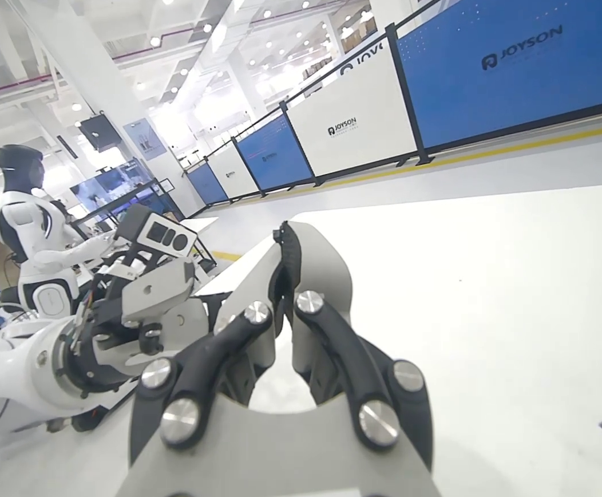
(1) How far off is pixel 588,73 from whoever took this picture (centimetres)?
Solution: Approximately 136.4 cm.
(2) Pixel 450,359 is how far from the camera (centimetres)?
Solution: Approximately 25.8 cm.
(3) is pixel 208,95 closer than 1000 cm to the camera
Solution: Yes.
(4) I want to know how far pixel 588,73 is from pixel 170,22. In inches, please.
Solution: Approximately 202.3 in.
